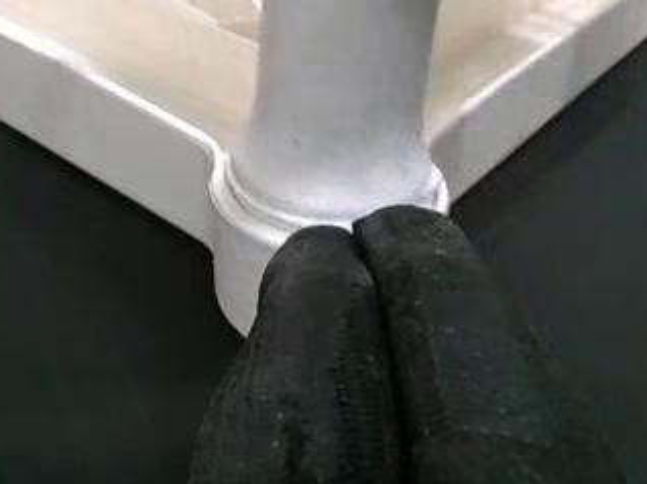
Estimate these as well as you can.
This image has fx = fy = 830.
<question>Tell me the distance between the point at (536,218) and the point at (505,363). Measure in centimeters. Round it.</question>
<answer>21</answer>
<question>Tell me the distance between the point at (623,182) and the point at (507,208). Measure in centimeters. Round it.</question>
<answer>5</answer>
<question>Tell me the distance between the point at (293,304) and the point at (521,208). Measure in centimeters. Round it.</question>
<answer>21</answer>
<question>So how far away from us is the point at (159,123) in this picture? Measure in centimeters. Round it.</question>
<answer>20</answer>
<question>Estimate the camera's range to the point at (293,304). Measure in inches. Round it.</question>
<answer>3</answer>
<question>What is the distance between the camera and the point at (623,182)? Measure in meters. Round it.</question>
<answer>0.29</answer>
